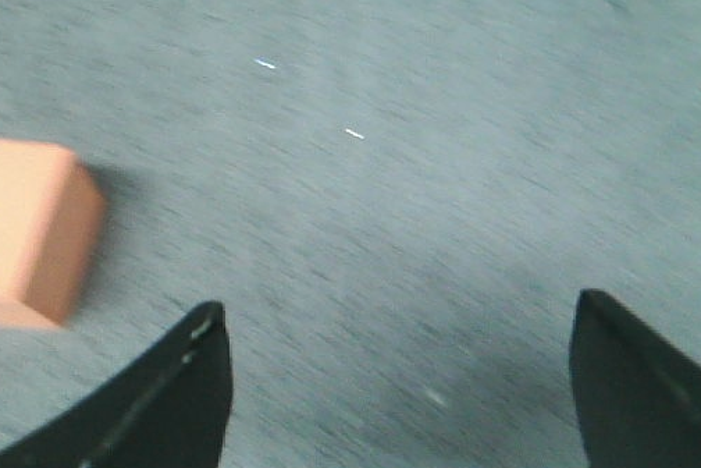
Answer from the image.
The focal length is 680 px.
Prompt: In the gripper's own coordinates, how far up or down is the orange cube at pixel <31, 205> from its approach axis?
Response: Down by 0.036 m

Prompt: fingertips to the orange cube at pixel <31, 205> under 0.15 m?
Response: No

